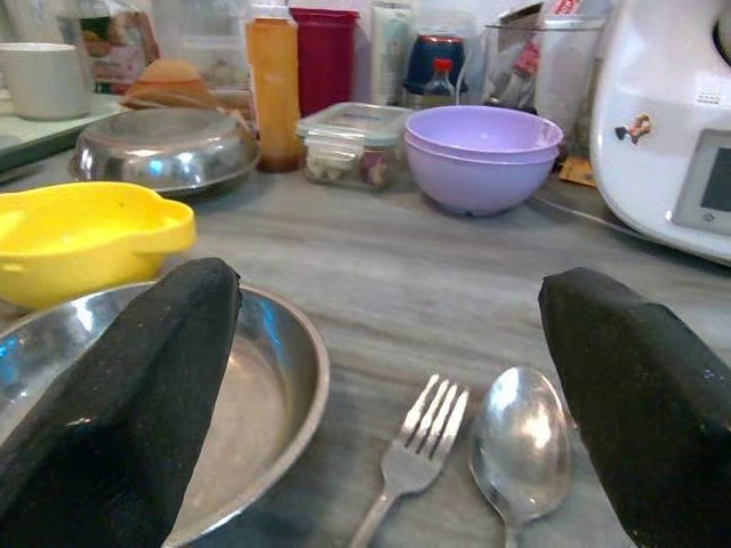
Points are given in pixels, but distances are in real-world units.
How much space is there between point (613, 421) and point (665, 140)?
380 millimetres

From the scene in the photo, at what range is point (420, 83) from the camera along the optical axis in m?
0.599

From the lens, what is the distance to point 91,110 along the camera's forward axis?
0.644m

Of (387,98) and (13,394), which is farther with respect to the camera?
(387,98)

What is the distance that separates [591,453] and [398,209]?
36.9 cm

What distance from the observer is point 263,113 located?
0.484 meters

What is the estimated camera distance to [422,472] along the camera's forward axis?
0.625ft

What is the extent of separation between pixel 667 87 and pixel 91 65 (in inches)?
30.40

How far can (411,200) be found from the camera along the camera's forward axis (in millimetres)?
460

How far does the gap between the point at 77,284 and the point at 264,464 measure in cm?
14.2

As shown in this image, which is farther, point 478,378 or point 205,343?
point 478,378

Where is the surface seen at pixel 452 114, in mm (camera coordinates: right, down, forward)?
(87, -156, 467)

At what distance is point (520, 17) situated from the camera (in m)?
0.542

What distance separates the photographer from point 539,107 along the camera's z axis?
0.557 meters

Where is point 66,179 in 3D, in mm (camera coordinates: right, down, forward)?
(-310, -92, 474)

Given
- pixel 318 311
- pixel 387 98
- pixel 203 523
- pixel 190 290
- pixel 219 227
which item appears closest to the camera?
pixel 190 290

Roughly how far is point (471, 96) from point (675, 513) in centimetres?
61.8

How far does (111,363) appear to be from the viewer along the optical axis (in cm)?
6.0

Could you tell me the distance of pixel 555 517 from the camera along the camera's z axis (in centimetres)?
17.8

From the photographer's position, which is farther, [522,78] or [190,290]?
[522,78]

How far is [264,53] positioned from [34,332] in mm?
347

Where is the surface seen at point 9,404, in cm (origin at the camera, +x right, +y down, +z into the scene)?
(-15.3, 5.8, 19.8)

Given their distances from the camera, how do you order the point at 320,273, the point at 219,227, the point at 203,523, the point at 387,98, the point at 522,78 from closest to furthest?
the point at 203,523, the point at 320,273, the point at 219,227, the point at 522,78, the point at 387,98
